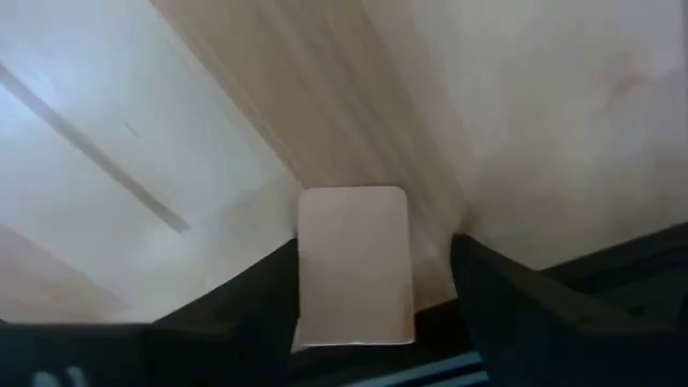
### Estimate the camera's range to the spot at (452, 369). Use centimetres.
12.2cm

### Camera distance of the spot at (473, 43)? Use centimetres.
7.1cm

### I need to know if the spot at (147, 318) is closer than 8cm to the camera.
no

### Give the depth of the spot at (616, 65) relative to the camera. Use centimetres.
7.3cm

